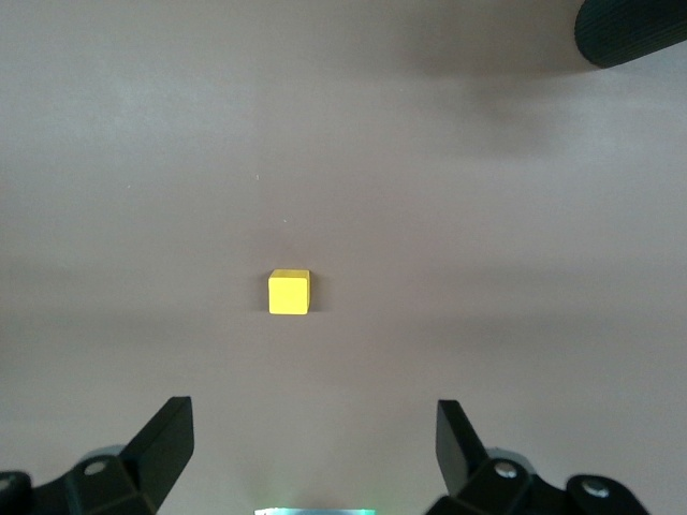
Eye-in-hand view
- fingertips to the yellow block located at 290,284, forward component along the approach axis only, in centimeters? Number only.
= 37.3
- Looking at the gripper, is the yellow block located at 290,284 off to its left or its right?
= left
